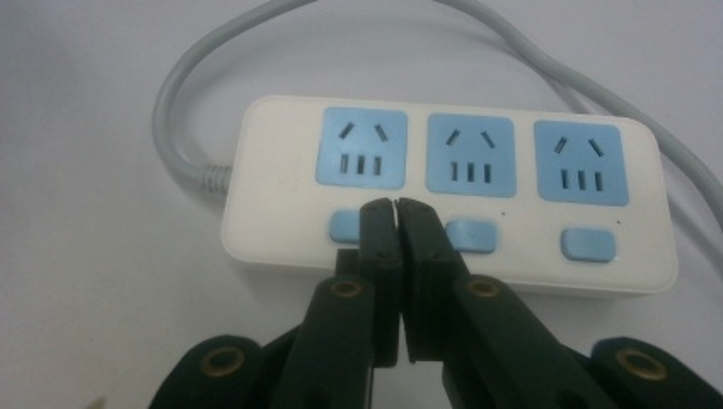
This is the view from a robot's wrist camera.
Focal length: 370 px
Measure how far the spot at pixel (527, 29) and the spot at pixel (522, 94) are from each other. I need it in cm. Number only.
4
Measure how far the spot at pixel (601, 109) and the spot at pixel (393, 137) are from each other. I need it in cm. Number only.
11
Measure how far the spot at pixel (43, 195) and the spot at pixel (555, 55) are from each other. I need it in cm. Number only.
26
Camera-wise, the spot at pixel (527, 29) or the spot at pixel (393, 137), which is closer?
spot at pixel (393, 137)
